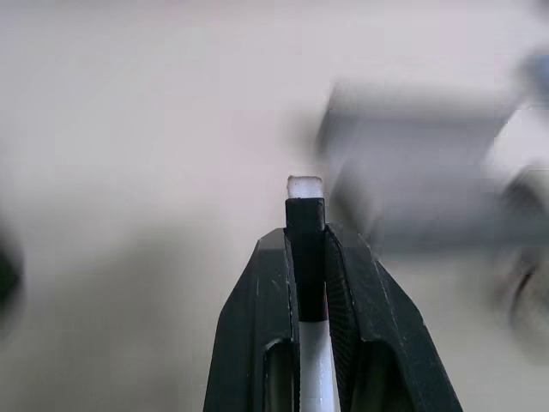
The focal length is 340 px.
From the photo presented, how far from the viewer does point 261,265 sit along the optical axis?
75 mm

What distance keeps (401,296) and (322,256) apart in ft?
0.09

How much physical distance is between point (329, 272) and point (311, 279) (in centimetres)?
1.0

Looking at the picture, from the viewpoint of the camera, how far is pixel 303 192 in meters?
0.10

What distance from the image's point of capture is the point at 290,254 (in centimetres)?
8.5

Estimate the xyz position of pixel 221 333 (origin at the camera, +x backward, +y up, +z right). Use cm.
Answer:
(-6.2, -2.3, -1.0)

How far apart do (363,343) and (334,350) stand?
1.6 centimetres

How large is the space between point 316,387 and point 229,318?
0.04m

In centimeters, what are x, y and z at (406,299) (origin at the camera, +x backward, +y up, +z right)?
(-6.5, -1.8, 2.5)

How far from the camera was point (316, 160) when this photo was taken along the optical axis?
243 mm

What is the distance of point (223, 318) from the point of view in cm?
6.4

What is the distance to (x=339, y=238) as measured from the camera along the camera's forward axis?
84mm

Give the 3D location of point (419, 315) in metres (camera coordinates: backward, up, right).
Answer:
(-0.063, -0.020, 0.027)

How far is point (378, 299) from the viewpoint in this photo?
0.211ft

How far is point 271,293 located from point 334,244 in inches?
0.94

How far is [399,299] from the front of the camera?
0.07m

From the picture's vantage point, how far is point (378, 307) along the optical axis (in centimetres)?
6.3
